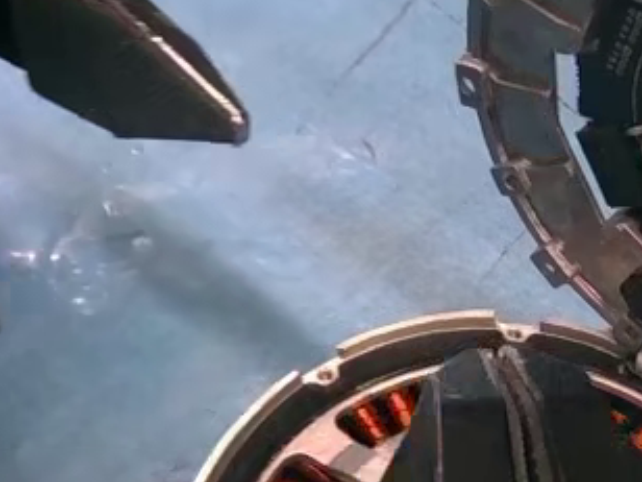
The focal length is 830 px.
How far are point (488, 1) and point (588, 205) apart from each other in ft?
0.119

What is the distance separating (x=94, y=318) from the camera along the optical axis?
196 mm

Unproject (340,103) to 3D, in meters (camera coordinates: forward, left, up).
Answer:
(0.247, -0.006, 0.040)

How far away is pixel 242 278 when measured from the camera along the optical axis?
20.3cm

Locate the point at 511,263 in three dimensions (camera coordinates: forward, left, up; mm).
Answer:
(199, -47, -6)

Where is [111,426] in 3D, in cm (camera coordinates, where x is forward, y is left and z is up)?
(17.6, 4.4, -3.9)

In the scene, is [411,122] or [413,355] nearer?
[413,355]

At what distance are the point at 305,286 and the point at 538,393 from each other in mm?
122

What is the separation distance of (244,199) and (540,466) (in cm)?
15.9

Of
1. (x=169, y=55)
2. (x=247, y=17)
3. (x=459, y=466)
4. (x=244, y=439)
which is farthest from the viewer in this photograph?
(x=247, y=17)

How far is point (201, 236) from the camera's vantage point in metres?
0.213

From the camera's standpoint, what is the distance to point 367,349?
13.8 cm

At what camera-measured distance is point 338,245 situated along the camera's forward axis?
8.22 inches

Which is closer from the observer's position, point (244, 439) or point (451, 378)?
point (451, 378)

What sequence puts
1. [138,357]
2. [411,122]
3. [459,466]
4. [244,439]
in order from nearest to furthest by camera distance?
[459,466] → [244,439] → [138,357] → [411,122]

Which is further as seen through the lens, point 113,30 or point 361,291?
point 361,291

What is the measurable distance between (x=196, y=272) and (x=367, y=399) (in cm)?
8.4

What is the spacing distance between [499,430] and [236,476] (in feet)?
0.211

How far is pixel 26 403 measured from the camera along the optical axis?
18.1cm

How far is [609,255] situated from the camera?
5.08 inches

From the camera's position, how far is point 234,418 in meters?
0.176

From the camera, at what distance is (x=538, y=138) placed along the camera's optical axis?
12.6cm

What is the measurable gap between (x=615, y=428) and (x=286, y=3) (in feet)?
0.771
